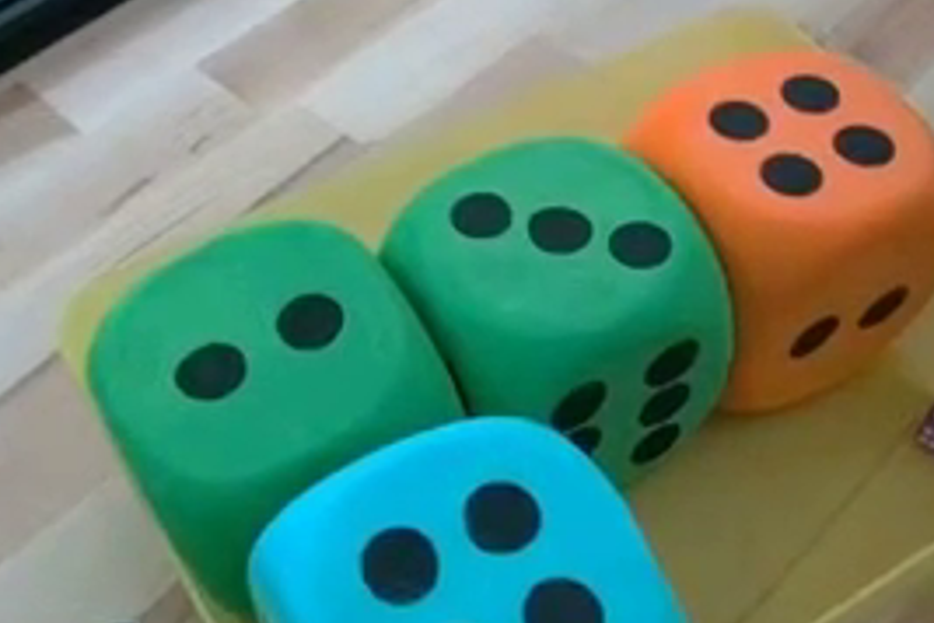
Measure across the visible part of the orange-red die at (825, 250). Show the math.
True size ~ 9.9 cm
Edge pixels: (754, 56), (867, 365)
Size in pixels = sqrt((867 - 754)**2 + (365 - 56)**2) = 329 px
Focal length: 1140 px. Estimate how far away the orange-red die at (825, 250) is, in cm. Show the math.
Depth = focal length * true size / size in pixels = 1140 * 9.9 / 329 = 34.3 cm
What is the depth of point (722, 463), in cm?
35.8
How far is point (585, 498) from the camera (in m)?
0.252
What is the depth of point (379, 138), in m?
0.435
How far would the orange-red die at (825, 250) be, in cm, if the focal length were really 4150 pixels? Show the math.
Depth = focal length * true size / size in pixels = 4150 * 9.9 / 329 = 124.9 cm
